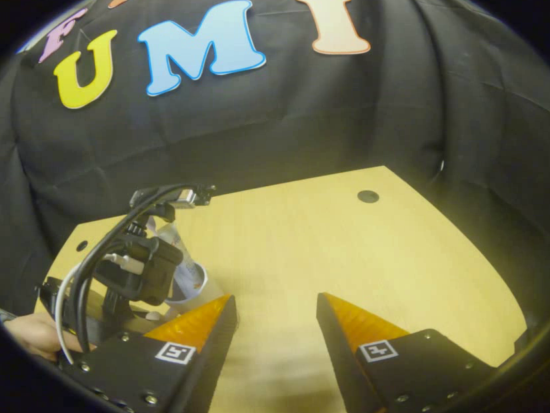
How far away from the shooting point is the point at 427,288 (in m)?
0.263

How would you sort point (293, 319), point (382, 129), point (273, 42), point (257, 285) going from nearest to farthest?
1. point (293, 319)
2. point (257, 285)
3. point (273, 42)
4. point (382, 129)

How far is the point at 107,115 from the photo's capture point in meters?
0.505

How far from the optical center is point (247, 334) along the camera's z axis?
0.869 ft

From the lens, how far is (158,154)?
23.68 inches

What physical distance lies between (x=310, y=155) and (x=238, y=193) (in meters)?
0.249

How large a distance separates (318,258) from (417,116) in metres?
0.588

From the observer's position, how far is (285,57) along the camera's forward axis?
0.458m

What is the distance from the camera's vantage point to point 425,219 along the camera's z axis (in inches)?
15.40

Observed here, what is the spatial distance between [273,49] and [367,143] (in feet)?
1.392

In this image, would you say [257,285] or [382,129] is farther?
[382,129]

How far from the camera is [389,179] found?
1.798ft

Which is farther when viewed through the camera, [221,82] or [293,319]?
[221,82]

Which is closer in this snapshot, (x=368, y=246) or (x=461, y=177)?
(x=368, y=246)

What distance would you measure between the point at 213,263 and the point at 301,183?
345 millimetres

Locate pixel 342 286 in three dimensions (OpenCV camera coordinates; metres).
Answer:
(0.107, 0.146, 0.311)

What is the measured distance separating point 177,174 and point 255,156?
10.45 inches

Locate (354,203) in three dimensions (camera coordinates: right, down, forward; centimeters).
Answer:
(18.9, -0.9, 48.7)

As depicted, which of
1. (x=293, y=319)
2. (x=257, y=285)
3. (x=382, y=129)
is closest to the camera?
(x=293, y=319)

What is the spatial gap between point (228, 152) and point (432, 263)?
0.604 m

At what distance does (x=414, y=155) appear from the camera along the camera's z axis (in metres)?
0.598

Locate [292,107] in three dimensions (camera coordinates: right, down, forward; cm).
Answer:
(4.8, -31.2, 54.1)

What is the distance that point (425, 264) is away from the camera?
302 millimetres
